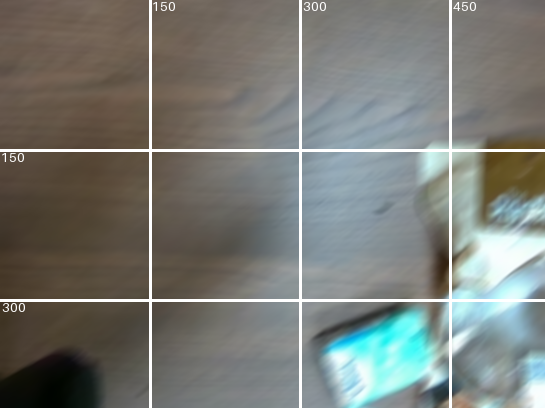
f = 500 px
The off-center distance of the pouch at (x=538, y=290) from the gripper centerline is 14.9 cm to the right.
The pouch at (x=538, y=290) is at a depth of 35.0 cm.
